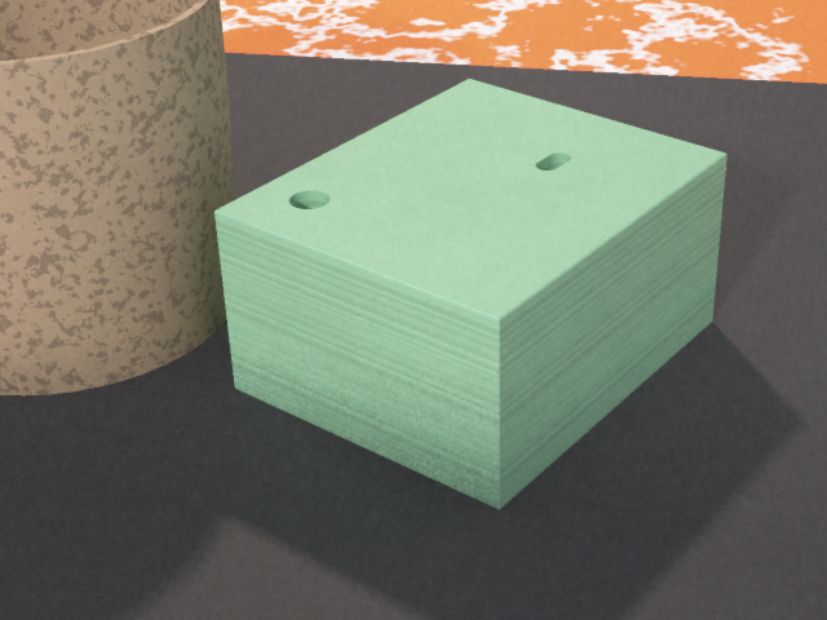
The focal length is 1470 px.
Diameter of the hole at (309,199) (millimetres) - 14 millimeters
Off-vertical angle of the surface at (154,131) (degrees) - 1 deg
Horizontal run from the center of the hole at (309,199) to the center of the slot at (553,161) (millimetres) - 86 millimeters
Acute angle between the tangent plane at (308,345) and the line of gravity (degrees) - 0 deg
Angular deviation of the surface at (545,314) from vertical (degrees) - 0 deg
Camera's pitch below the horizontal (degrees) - 32 deg
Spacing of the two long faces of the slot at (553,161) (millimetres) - 8 millimeters
